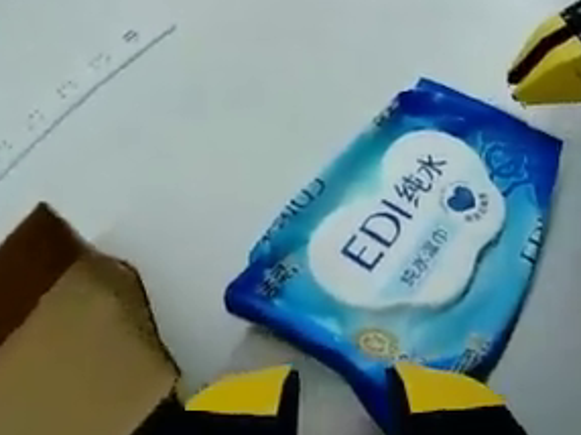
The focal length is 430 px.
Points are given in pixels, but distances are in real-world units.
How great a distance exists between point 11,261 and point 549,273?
306 millimetres

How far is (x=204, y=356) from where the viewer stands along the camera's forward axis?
21.4 centimetres

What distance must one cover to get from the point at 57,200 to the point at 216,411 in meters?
0.256

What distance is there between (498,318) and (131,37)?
0.396 metres

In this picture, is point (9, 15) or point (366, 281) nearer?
point (366, 281)

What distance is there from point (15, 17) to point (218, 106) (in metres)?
0.441

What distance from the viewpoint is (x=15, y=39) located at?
1.438ft

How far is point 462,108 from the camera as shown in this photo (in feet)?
0.740

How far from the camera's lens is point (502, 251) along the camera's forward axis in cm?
18.5

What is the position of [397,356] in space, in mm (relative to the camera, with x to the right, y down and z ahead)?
(42, 58, 167)

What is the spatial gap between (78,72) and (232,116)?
0.192 meters

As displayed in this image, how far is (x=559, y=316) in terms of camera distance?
193mm

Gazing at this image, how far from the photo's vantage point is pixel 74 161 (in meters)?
0.301

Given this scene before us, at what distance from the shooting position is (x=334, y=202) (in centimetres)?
20.8

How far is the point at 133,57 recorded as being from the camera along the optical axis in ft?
1.182

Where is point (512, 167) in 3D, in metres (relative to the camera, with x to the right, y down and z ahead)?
(0.119, -0.025, 0.207)

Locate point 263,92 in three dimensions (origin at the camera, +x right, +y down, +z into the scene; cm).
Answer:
(-2.1, -9.1, 30.8)

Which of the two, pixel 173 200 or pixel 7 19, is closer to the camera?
pixel 173 200

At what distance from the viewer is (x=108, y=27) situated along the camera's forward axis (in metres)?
0.401

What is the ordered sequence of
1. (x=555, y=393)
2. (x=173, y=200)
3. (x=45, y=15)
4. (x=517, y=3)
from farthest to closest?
(x=45, y=15) > (x=517, y=3) > (x=173, y=200) > (x=555, y=393)

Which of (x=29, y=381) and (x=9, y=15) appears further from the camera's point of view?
(x=9, y=15)

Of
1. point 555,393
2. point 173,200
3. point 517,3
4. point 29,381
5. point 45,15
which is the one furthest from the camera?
point 45,15

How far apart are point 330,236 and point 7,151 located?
1.015ft
